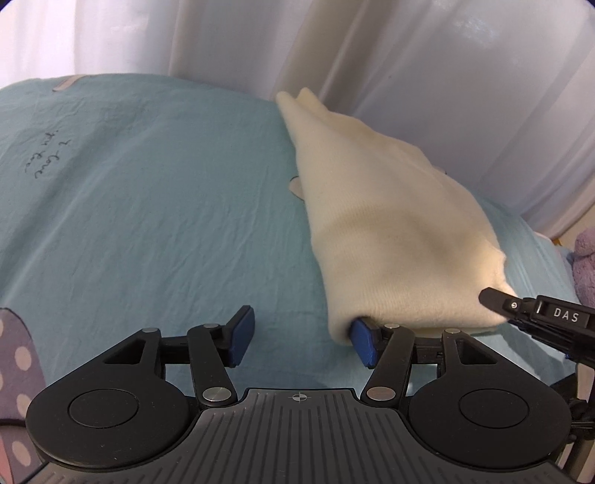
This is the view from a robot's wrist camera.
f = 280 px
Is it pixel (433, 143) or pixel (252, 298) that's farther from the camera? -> pixel (433, 143)
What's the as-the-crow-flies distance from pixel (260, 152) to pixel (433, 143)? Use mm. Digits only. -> 375
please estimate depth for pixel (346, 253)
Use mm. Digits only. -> 165
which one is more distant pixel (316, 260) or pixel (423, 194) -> pixel (423, 194)
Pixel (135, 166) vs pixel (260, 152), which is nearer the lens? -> pixel (135, 166)
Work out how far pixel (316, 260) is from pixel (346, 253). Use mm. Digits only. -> 36
